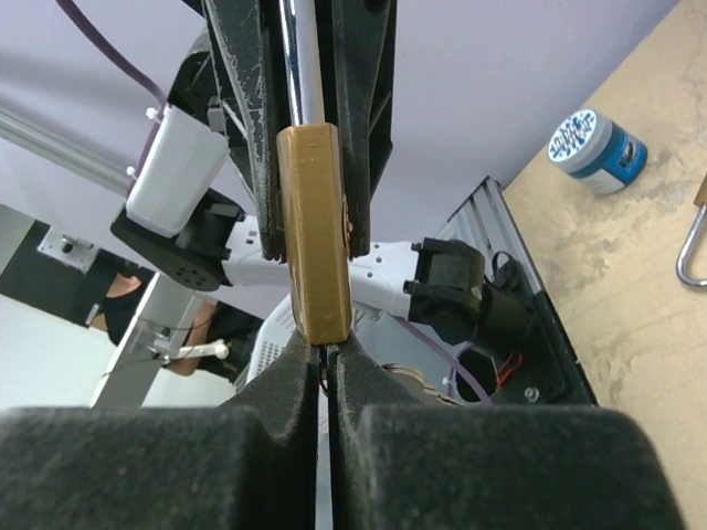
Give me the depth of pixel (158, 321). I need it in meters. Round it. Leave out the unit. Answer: 1.19
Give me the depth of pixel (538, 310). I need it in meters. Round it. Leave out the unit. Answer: 0.52
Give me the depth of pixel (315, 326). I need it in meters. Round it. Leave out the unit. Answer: 0.11
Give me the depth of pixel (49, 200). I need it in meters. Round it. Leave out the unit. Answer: 0.96
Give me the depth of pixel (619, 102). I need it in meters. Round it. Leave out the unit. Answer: 0.57
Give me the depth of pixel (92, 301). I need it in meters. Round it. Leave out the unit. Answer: 1.15
